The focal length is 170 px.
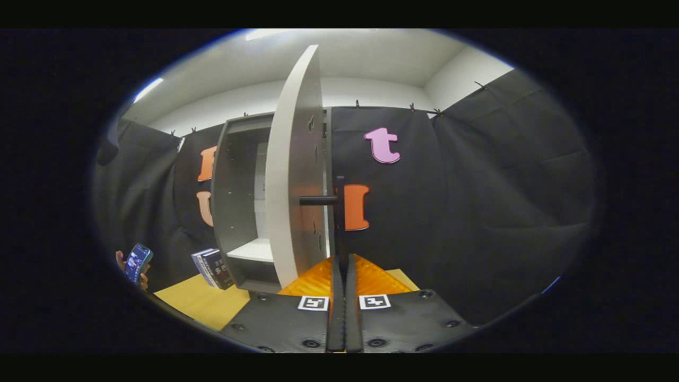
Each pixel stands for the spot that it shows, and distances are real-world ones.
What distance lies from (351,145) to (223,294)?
3.981 ft

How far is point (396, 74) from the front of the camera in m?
1.909

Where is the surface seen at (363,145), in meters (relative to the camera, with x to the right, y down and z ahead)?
(0.122, -0.366, 1.012)

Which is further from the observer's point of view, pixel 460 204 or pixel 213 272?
pixel 460 204

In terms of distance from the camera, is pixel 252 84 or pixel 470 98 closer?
pixel 470 98

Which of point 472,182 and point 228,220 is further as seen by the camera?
point 472,182

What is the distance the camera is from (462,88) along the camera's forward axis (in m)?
1.353

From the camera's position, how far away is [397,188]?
99.9cm

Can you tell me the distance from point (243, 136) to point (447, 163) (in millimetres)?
1220

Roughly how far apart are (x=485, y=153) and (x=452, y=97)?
65.39 inches

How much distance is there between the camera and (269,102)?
165.8 centimetres

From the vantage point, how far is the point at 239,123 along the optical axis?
0.547 meters

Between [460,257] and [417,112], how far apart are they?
1228 millimetres

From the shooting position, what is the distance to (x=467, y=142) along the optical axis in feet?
2.875

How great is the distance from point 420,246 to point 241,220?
3.279ft

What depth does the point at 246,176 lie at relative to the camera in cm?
69.8

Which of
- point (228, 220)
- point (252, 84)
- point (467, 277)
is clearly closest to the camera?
point (228, 220)

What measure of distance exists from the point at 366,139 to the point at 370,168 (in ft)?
0.714

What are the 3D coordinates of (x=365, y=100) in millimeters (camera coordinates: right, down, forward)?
(291, -1473, 1942)

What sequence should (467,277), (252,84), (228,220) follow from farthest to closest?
1. (252,84)
2. (467,277)
3. (228,220)

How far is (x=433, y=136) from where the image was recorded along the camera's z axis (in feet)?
3.520

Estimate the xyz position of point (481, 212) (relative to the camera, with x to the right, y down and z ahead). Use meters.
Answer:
(0.780, 0.094, 0.750)

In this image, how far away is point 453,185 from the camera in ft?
3.183
